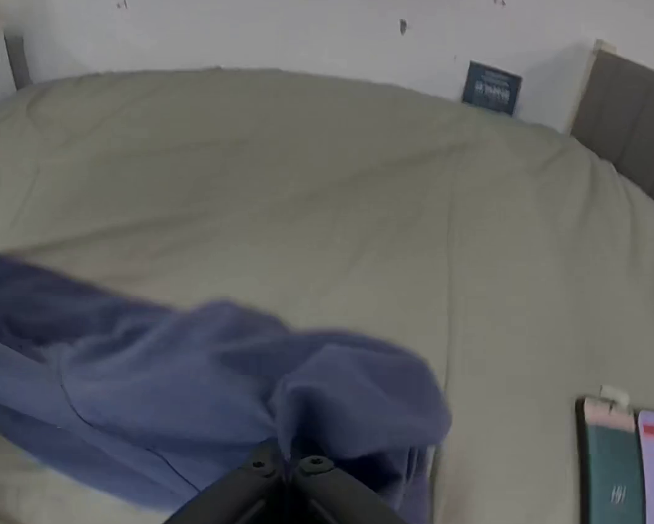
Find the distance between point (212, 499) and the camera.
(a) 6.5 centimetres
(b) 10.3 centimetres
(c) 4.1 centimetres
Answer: (a) 6.5 centimetres
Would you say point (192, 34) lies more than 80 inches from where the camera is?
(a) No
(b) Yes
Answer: (a) No
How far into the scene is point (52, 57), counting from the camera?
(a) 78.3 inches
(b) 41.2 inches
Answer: (b) 41.2 inches
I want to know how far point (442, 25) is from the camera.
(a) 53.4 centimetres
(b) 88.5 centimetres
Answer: (b) 88.5 centimetres
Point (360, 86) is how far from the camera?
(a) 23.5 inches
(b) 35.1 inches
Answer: (b) 35.1 inches
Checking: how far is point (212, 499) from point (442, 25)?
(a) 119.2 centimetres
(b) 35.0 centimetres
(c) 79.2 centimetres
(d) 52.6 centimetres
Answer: (a) 119.2 centimetres
